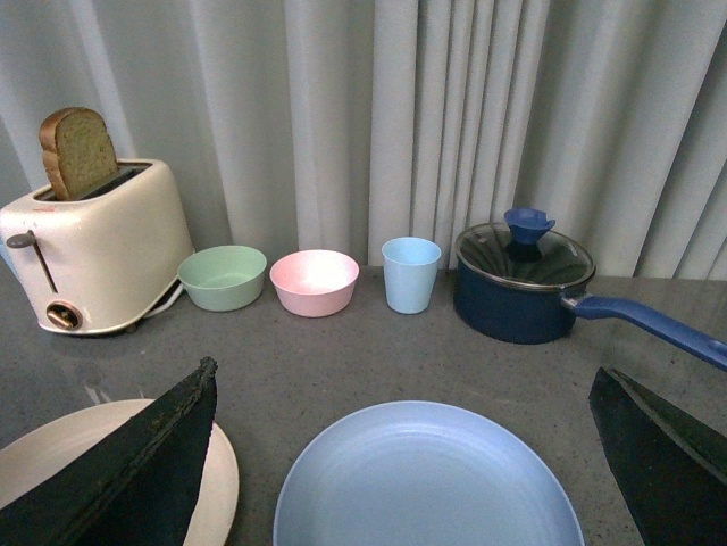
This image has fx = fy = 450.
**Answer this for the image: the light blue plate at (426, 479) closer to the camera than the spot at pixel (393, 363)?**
yes

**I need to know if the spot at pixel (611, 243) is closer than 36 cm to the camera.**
no

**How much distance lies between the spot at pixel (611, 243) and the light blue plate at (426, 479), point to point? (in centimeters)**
47.4

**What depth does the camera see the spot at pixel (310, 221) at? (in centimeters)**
65.9

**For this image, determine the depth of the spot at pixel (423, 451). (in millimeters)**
401

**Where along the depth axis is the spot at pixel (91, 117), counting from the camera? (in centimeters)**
55.6

